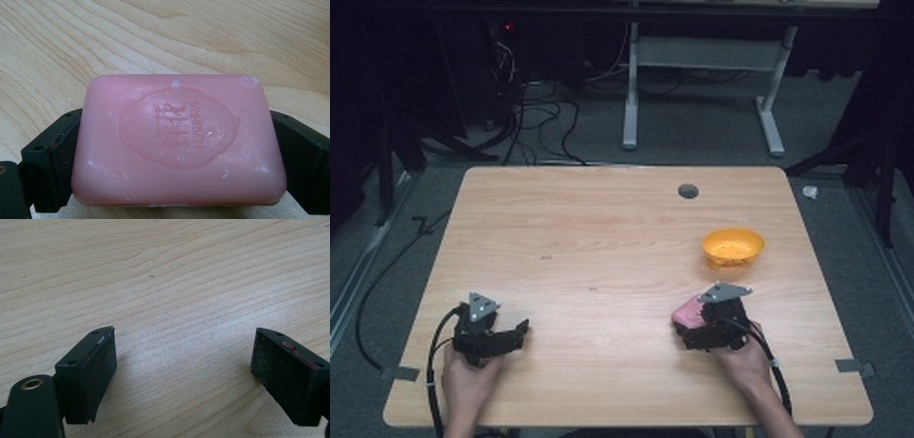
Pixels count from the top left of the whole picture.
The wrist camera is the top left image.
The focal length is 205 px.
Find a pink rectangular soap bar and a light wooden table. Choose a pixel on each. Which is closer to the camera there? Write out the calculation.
Pink rectangular soap bar: pixel (178, 140), depth: about 7.0 cm
Light wooden table: pixel (28, 56), depth: about 12.6 cm
Comparison: 7.0 < 12.6
Closer: pink rectangular soap bar
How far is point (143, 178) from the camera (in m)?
0.066
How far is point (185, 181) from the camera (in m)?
0.066
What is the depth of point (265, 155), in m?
0.069
